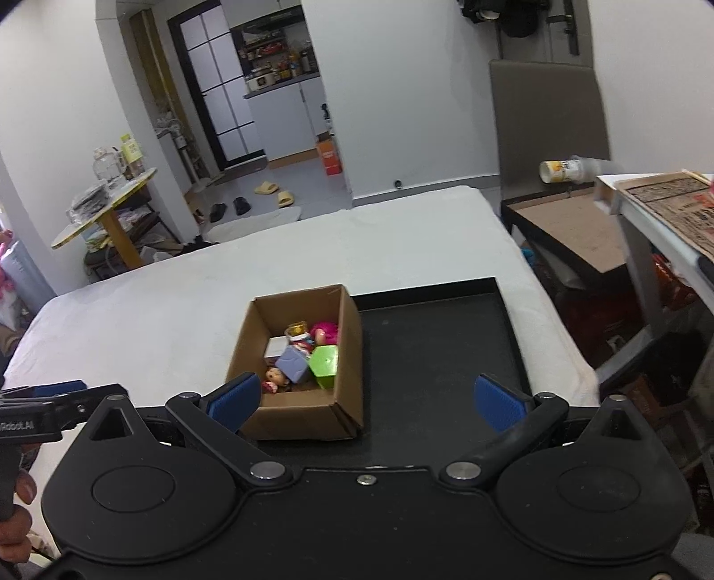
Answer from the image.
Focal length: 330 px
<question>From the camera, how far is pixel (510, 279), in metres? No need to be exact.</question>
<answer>0.56 metres</answer>
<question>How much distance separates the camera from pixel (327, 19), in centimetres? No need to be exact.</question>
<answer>119 centimetres</answer>
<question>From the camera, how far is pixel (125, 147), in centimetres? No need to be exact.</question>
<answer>96 centimetres</answer>
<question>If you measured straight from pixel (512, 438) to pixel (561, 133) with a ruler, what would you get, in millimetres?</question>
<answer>1013 millimetres</answer>
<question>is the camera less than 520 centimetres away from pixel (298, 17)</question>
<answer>yes</answer>
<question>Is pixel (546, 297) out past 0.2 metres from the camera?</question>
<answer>yes</answer>
